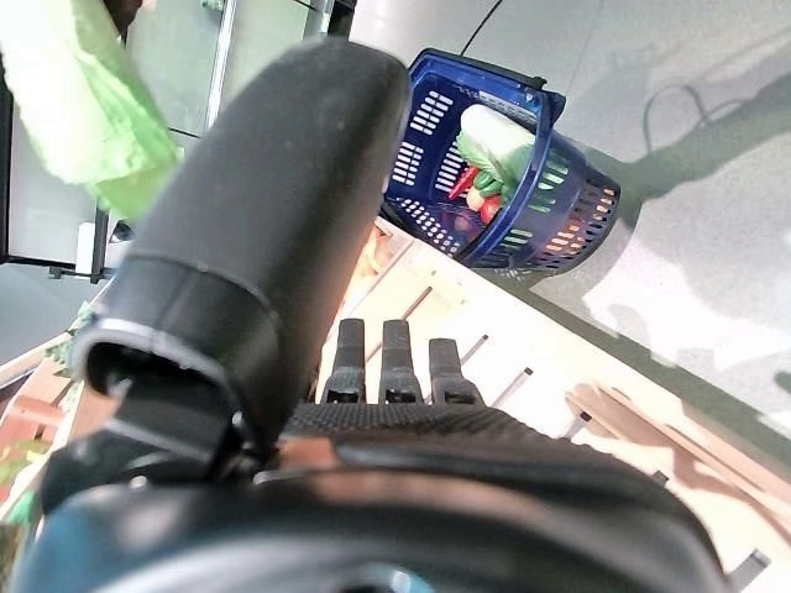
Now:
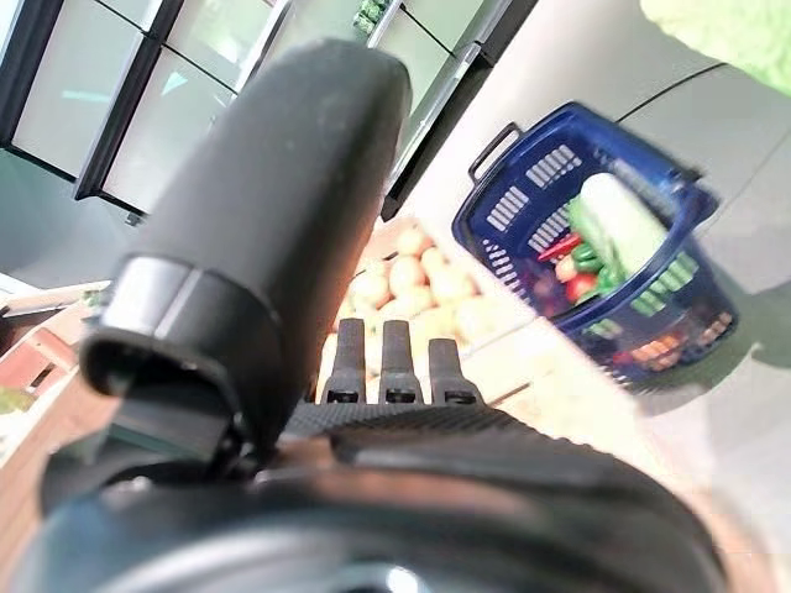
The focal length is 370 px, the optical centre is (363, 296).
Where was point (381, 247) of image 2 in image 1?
hidden
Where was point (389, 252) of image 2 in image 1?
hidden
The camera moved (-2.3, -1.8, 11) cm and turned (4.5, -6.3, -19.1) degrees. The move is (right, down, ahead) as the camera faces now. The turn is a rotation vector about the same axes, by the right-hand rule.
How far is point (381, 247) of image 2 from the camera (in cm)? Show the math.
Same point in image 1: hidden, so can't triangulate
Estimated depth ≈ 68.7 cm
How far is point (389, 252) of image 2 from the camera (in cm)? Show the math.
Same point in image 1: hidden, so can't triangulate
Estimated depth ≈ 66.5 cm
